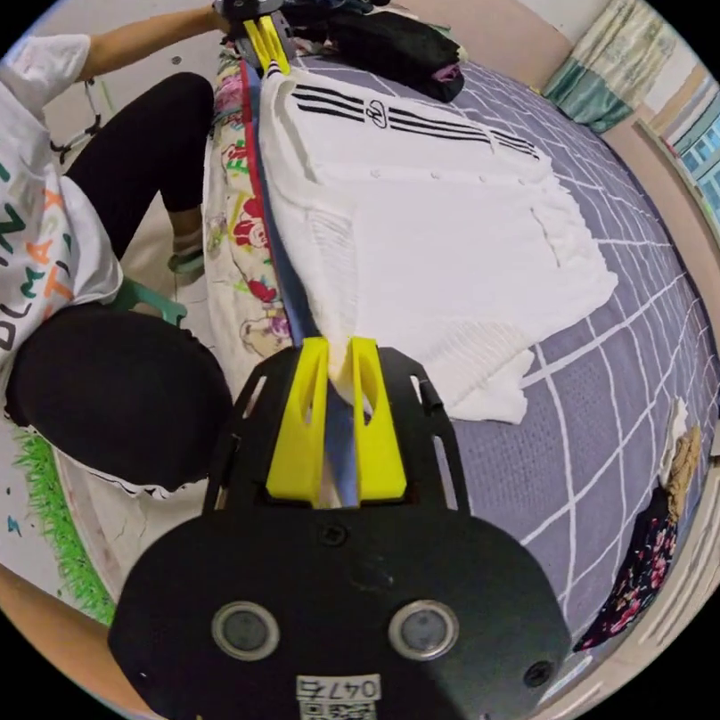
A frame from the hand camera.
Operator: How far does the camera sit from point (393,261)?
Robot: Roughly 242 mm.
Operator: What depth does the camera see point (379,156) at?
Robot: Roughly 270 mm.
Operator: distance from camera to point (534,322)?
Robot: Roughly 267 mm.
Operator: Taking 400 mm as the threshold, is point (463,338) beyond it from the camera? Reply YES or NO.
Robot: NO.
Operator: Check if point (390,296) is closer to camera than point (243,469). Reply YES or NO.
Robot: NO.
